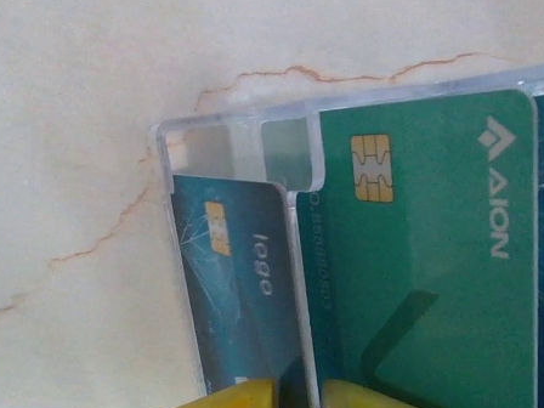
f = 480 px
Depth estimate for pixel column 343, row 315, please.
9.0 cm.
Depth estimate for pixel column 428, row 77, please.
12.5 cm.
Depth estimate for pixel column 277, row 95, please.
12.1 cm.
